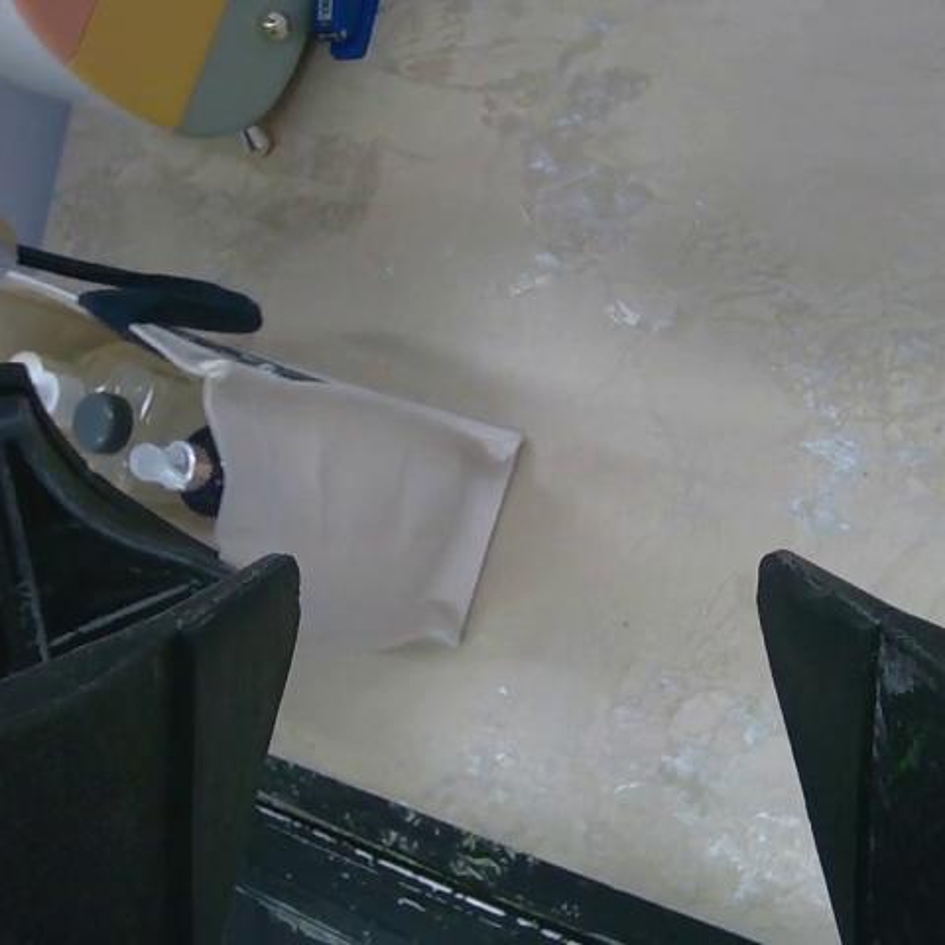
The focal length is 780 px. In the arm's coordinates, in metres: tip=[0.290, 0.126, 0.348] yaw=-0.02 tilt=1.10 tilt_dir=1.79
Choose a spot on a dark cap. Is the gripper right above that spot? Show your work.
Dark cap: pixel (101, 418)
Going straight down, the gripper lands at: (768, 588)
Gap right in the image ~ -0.327 m
Gap up in the image ~ 0.092 m
Image right, in the arm's axes = (cos(yaw), sin(yaw)) = (cos(-0.02), sin(-0.02)) = (1.000, -0.020)
Image up, in the arm's axes = (-sin(yaw), cos(yaw)) = (0.020, 1.000)
Move = gap right * image right + gap up * image up = -0.327 * (1.000, -0.020) + 0.092 * (0.020, 1.000) = (-0.325, 0.099) m
New position = tip + move = (0.290, 0.126) + (-0.325, 0.099) = (-0.035, 0.225) m
Distance to move = sqrt((-0.325)**2 + 0.099**2) = 0.340 m
Lined up (within 0.02 m)? 0.340 >= 0.02, so no
